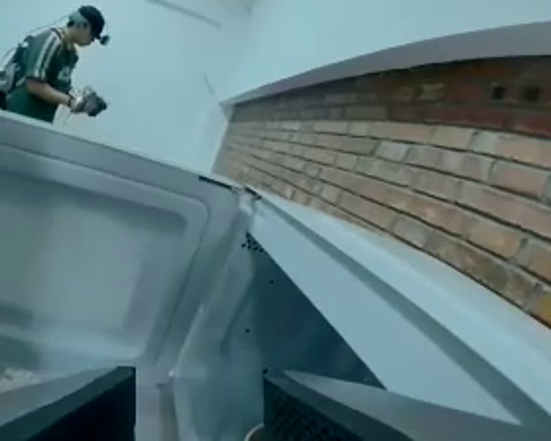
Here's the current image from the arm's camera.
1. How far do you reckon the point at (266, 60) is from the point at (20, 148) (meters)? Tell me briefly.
About 1.66 meters apart.
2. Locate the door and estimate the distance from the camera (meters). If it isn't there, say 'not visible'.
(20, 249), 0.18 meters
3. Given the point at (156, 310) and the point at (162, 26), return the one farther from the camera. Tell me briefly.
the point at (162, 26)
